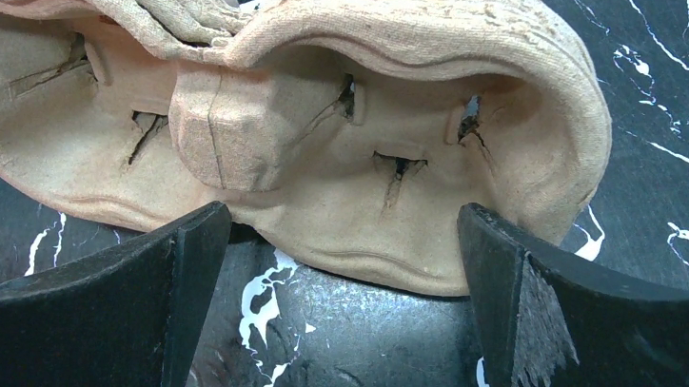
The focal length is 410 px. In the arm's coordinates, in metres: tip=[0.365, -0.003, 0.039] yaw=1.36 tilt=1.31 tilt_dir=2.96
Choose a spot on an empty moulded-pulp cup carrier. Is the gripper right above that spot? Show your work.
Empty moulded-pulp cup carrier: at (386, 140)
Where the gripper would land: (340, 212)
Error right in the picture ≈ 0.017 m
Error up in the picture ≈ 0.019 m
Picture right, in the arm's axes = (cos(yaw), sin(yaw)) = (cos(1.36), sin(1.36)) = (0.209, 0.978)
Picture up, in the arm's axes = (-sin(yaw), cos(yaw)) = (-0.978, 0.209)
Move = error right × picture right + error up × picture up = 0.017 × (0.209, 0.978) + 0.019 × (-0.978, 0.209) = (-0.015, 0.021) m
Goal = tip + move = (0.365, -0.003) + (-0.015, 0.021) = (0.350, 0.018) m
Distance to move = √((-0.015)² + 0.021²) = 0.026 m
Lined up (within 0.02 m)? 0.026 ≥ 0.02, so no
